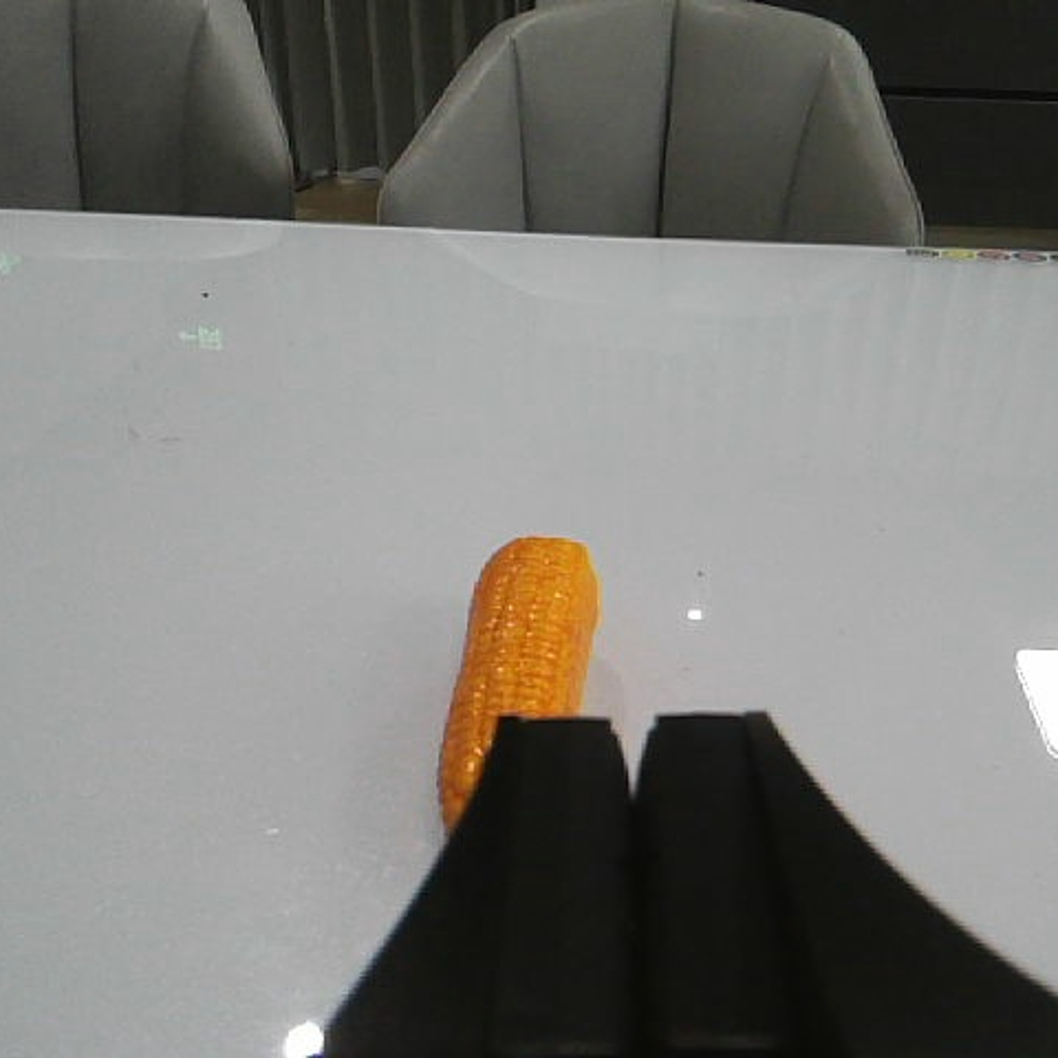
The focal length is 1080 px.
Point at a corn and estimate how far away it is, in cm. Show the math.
Position in the image: (532, 618)
Opposite edges: (459, 674), (579, 700)
Size in the image = √((579 - 459)² + (700 - 674)²) = 123 px
Real size ≈ 3.9 cm
Depth = focal length × real size / size in the image = 1080 × 3.9 / 123 = 34.2 cm
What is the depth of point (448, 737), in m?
0.323
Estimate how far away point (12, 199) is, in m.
1.142
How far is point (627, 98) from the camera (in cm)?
101.3
